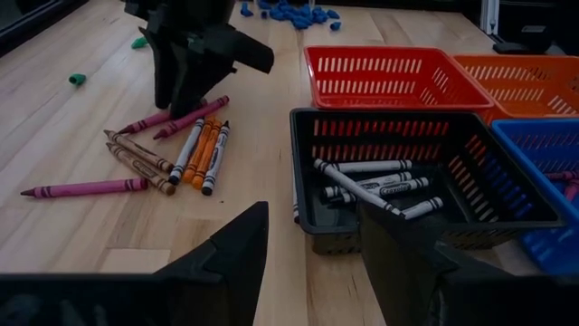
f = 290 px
<question>What about the red plastic basket at (365, 77), within 20 cm of the jaw tips? Return JSON.</question>
<answer>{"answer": false}</answer>
<question>In a straight line, how far is the black basket at (495, 207) from the fingertips in centimetres? Return JSON.</question>
<answer>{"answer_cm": 17.2}</answer>
<question>Would the hand remain short of the orange crayon at (208, 152) following a 7.8 cm forward move along its axis? Return JSON.</question>
<answer>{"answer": true}</answer>
<question>On which side, left or right, of the fingers is the grey crayon at (175, 176)? Return JSON.</question>
<answer>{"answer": "left"}</answer>
<question>Still short of the grey crayon at (175, 176) after the jaws advance 6 cm straight ahead? Return JSON.</question>
<answer>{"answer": true}</answer>
<question>Does the extended centerline of the gripper come within 5 cm of the orange crayon at (208, 152)? Return JSON.</question>
<answer>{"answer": false}</answer>
